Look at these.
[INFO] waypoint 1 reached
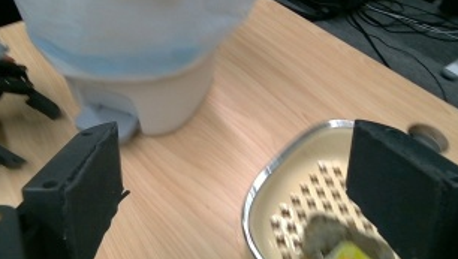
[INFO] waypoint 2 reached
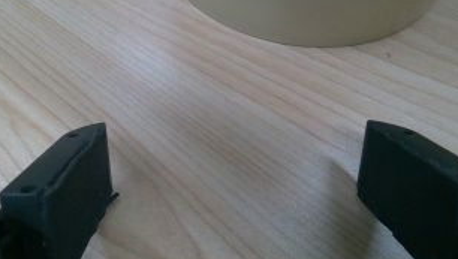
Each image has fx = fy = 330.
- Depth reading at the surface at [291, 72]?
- 12.6 cm
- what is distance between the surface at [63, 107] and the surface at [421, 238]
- 11.3 cm
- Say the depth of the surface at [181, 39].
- 13.1 cm
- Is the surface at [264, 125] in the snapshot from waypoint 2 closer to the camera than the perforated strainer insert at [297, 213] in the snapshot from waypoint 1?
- yes
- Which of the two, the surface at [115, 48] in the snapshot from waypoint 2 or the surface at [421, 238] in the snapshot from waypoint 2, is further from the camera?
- the surface at [115, 48] in the snapshot from waypoint 2
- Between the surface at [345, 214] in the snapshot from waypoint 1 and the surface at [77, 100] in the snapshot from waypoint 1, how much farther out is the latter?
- 15.9 cm
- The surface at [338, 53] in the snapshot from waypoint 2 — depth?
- 13.2 cm
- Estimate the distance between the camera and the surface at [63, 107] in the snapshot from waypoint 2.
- 11.4 cm
